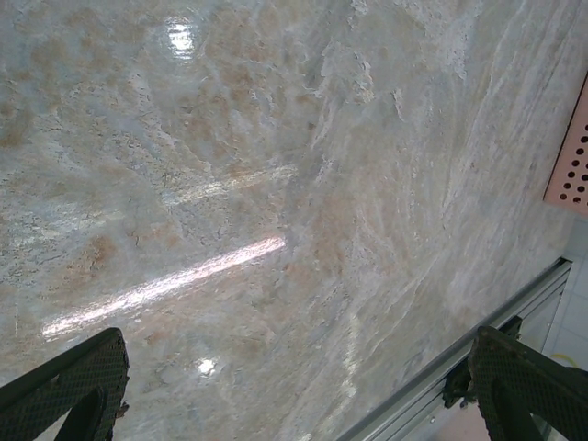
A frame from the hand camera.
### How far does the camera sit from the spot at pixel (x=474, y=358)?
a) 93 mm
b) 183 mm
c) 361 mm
a

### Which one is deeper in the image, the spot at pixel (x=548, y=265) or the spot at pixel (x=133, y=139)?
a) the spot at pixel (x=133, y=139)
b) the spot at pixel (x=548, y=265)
b

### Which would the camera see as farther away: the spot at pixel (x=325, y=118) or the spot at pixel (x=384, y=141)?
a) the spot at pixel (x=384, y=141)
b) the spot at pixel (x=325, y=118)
a

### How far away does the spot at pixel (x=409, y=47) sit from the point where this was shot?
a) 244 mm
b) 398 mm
a

